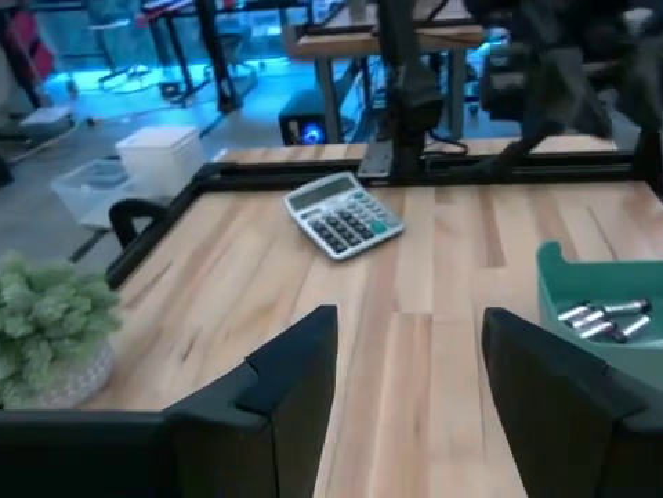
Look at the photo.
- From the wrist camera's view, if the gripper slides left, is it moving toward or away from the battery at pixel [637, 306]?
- Away from
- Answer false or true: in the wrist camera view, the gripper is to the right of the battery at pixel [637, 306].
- False
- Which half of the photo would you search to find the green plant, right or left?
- Left
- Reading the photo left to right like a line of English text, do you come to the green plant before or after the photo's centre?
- Before
